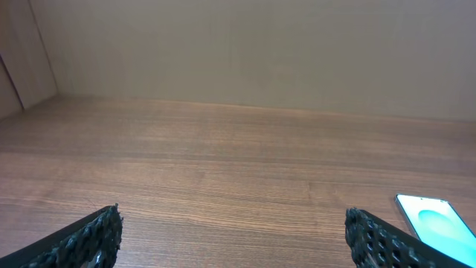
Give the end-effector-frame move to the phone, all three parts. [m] right by 0.254; down by 0.166; forward by 0.152
